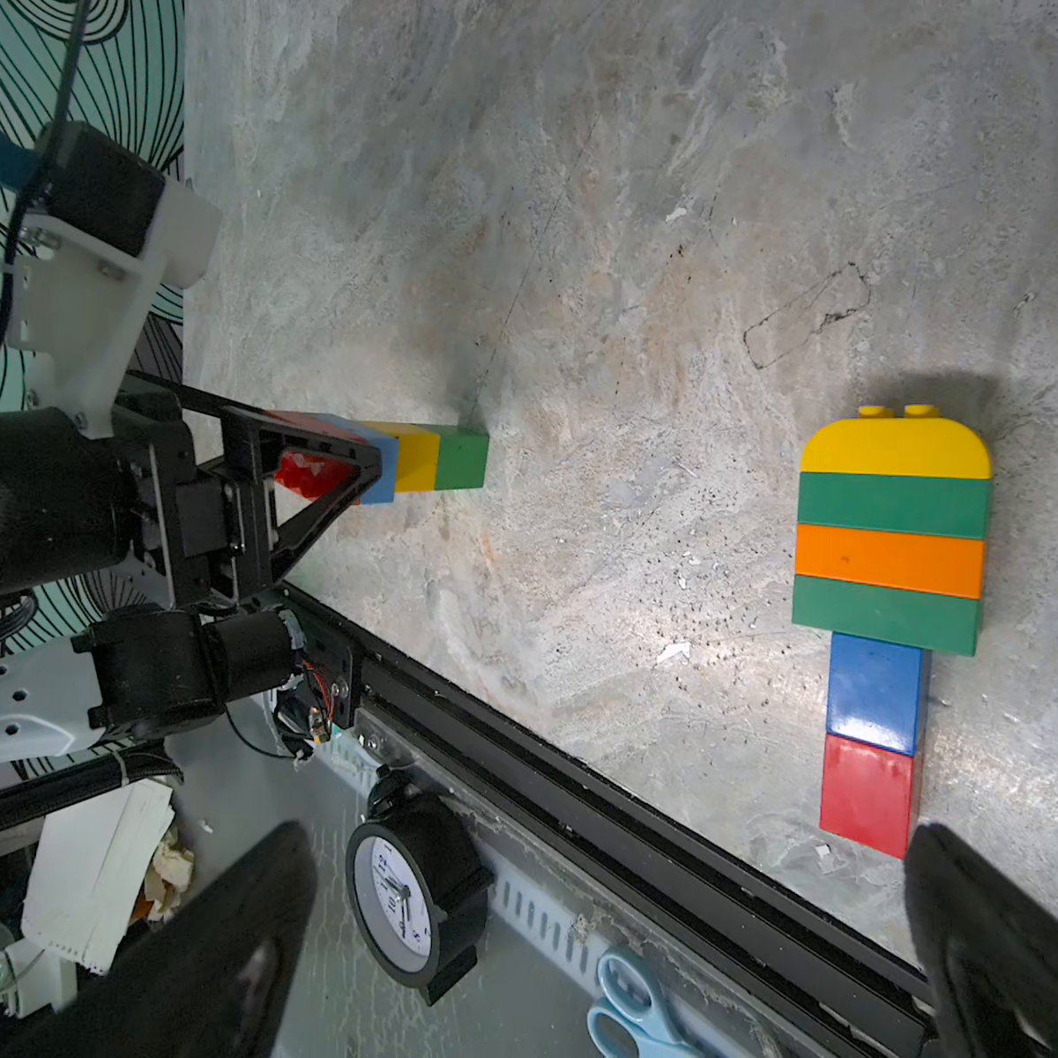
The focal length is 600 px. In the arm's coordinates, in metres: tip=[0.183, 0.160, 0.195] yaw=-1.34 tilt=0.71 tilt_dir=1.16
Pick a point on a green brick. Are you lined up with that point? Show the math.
Green brick: at (889, 614)
Spot straight below the gripper: (848, 643)
Gap right in the image ≈ 0.014 m
Gap up in the image ≈ 0.011 m
Image right, in the arm's axes = (cos(yaw), sin(yaw)) = (cos(-1.34), sin(-1.34)) = (0.229, -0.973)
Image up, in the arm's axes = (-sin(yaw), cos(yaw)) = (0.973, 0.229)
Move = gap right × image right + gap up × image up = 0.014 × (0.229, -0.973) + 0.011 × (0.973, 0.229) = (0.014, -0.011) m
Target = tip + move = (0.183, 0.160) + (0.014, -0.011) = (0.197, 0.149) m
Distance to move = √(0.014² + (-0.011)²) = 0.018 m
Lined up (within 0.02 m)? 0.018 < 0.02, so yes
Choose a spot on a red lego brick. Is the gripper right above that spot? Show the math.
Red lego brick: at (871, 780)
Spot straight below the gripper: (848, 643)
Gap right in the image ≈ 0.009 m
Gap up in the image ≈ -0.049 m
Image right, in the arm's axes = (cos(yaw), sin(yaw)) = (cos(-1.34), sin(-1.34)) = (0.229, -0.973)
Image up, in the arm's axes = (-sin(yaw), cos(yaw)) = (0.973, 0.229)
Move = gap right × image right + gap up × image up = 0.009 × (0.229, -0.973) + (-0.049) × (0.973, 0.229) = (-0.046, -0.020) m
Target = tip + move = (0.183, 0.160) + (-0.046, -0.020) = (0.137, 0.140) m
Distance to move = √((-0.046)² + (-0.020)²) = 0.050 m
Lined up (within 0.02 m)? 0.050 ≥ 0.02, so no
